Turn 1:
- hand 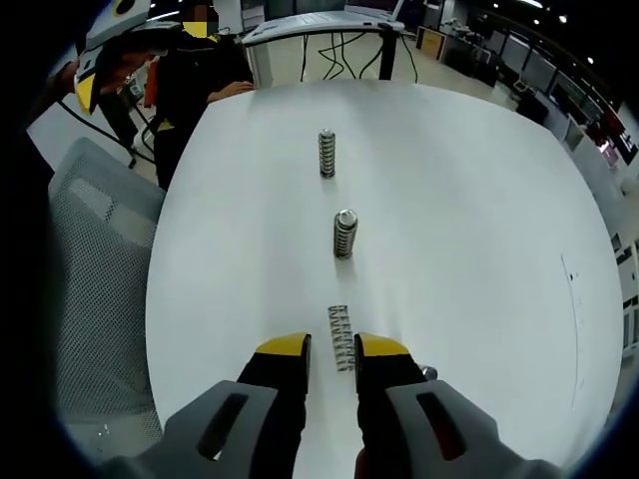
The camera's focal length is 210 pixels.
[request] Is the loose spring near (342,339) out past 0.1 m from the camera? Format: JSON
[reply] {"value": true}
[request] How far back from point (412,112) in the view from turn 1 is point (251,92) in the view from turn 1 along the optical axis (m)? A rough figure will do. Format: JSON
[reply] {"value_m": 0.05}
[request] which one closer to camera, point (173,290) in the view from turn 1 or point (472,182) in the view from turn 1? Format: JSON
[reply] {"value": "point (173,290) in the view from turn 1"}
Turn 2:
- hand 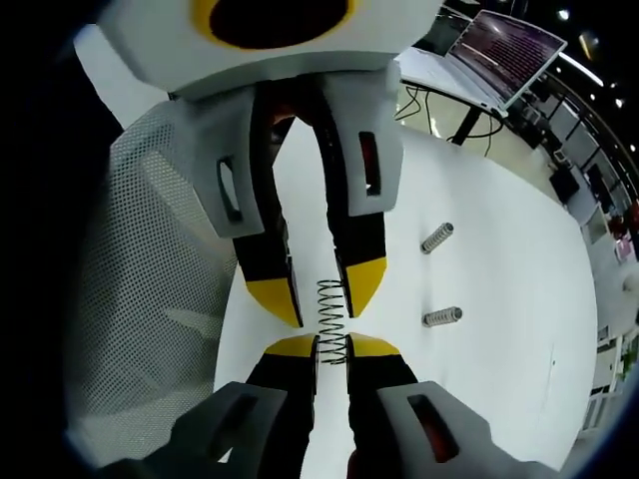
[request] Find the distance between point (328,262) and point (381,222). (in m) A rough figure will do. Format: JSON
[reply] {"value_m": 0.15}
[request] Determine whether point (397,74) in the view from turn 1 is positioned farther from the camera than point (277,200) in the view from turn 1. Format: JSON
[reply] {"value": true}
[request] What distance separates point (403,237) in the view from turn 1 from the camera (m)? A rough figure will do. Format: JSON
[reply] {"value_m": 0.19}
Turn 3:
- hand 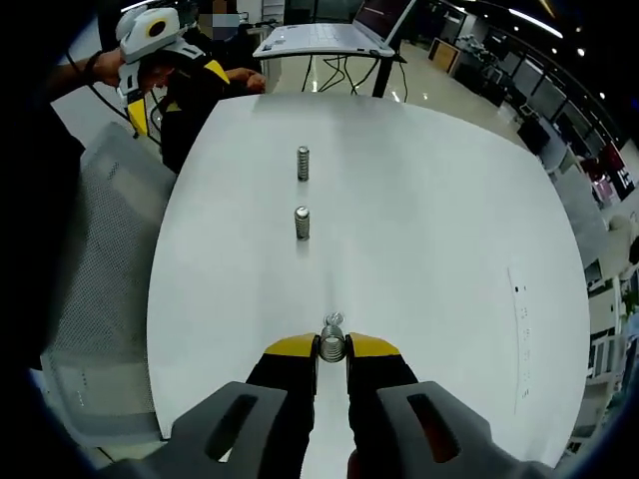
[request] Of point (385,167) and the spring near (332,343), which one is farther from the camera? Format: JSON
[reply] {"value": "point (385,167)"}
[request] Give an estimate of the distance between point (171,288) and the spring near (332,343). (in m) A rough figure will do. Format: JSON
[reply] {"value_m": 0.23}
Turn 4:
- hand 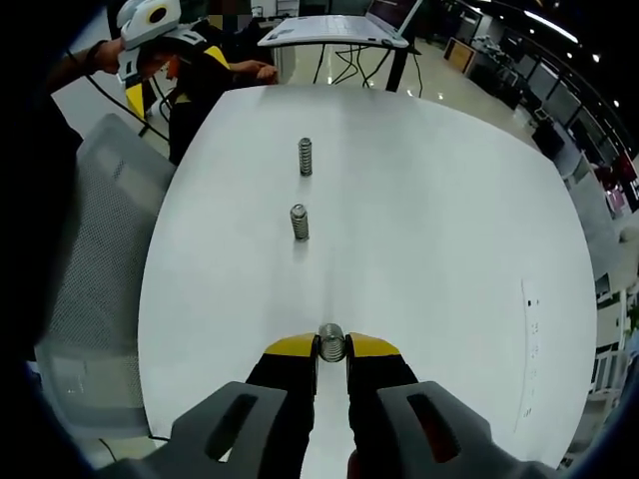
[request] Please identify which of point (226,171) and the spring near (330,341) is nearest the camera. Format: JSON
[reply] {"value": "spring near (330,341)"}
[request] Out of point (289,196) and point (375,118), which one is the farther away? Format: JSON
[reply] {"value": "point (375,118)"}
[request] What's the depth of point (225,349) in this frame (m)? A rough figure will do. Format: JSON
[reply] {"value_m": 0.18}
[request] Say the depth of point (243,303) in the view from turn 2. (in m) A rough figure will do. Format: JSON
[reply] {"value_m": 0.20}
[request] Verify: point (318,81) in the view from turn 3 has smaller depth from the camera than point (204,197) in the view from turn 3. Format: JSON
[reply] {"value": false}
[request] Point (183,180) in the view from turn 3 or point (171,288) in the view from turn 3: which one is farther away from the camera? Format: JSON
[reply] {"value": "point (183,180) in the view from turn 3"}
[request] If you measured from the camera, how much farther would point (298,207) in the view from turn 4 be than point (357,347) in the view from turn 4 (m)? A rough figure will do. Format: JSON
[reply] {"value_m": 0.09}
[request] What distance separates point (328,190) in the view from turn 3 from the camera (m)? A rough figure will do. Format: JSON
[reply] {"value_m": 0.29}
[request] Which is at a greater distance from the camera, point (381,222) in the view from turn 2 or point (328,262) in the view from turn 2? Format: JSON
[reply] {"value": "point (328,262) in the view from turn 2"}
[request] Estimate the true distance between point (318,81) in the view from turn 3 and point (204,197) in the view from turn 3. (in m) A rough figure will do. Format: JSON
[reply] {"value_m": 2.39}
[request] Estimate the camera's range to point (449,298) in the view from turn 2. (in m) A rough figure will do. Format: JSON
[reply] {"value_m": 0.23}
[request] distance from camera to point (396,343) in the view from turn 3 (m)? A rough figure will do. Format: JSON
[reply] {"value_m": 0.22}
